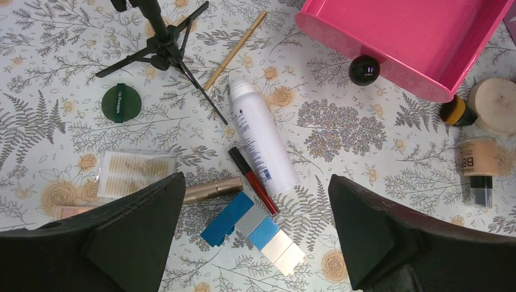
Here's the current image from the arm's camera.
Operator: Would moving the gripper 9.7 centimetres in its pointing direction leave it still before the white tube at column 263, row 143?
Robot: yes
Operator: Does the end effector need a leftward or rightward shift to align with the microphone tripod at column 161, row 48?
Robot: left
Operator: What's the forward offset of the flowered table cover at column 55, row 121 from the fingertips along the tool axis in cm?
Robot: approximately 16.6 centimetres
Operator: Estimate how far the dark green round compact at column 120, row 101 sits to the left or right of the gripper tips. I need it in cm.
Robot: 18.2 centimetres left
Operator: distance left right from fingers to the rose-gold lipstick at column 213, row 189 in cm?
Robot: 5.5 centimetres left
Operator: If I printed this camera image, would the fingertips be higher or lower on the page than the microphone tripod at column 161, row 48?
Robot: lower
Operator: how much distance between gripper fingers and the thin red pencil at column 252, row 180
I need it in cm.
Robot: approximately 19.2 centimetres
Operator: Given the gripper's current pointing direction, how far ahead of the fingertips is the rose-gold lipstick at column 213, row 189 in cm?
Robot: approximately 8.9 centimetres
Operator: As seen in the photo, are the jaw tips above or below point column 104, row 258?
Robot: above
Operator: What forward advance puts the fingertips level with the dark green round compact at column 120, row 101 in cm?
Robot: approximately 18.6 centimetres
